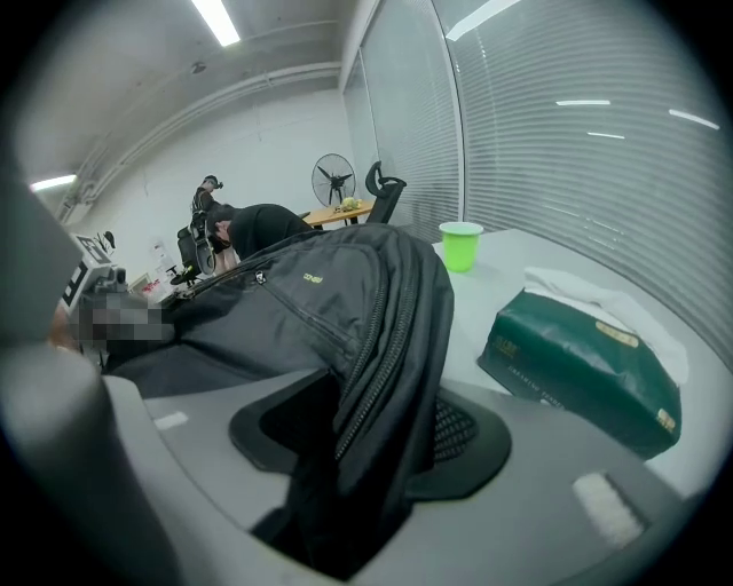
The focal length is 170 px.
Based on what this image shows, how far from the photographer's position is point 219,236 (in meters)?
0.816

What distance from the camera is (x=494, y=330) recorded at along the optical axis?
0.107 metres

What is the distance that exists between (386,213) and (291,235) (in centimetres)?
49.2

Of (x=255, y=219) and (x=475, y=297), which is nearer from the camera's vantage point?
(x=475, y=297)

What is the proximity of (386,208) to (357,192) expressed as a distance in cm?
194.9

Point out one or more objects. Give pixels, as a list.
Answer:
- backpack [309,303]

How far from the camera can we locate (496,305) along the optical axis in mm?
199

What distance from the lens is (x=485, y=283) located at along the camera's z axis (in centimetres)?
24.3

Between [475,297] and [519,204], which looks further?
[519,204]

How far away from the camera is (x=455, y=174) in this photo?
65.4 centimetres

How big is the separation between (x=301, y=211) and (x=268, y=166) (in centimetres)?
85.2

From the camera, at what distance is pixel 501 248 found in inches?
13.43

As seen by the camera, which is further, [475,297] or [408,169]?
[408,169]

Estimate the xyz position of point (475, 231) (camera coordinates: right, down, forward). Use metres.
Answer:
(0.168, -0.092, 0.243)

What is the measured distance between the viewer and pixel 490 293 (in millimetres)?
220

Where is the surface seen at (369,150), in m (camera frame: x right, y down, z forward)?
(-0.005, -1.428, 1.496)

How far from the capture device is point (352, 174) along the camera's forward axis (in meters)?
1.962

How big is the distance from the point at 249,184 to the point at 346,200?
2.035 metres
